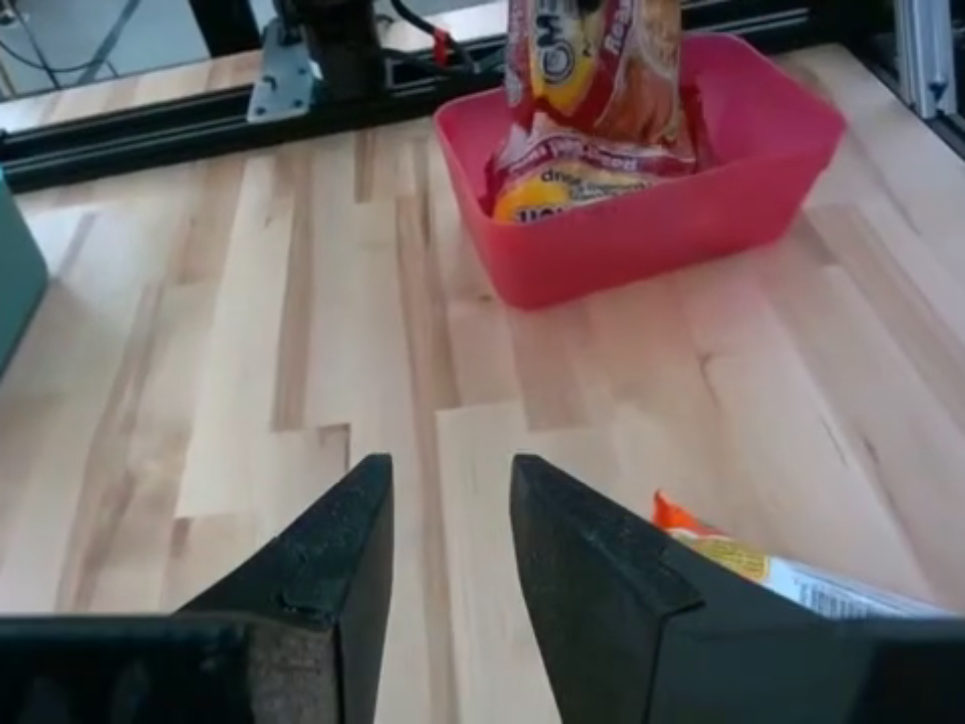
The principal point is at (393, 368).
Give the position of the packet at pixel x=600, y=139 in the camera frame (x right, y down, z forward), in metres. -> 0.109, -0.120, 0.342
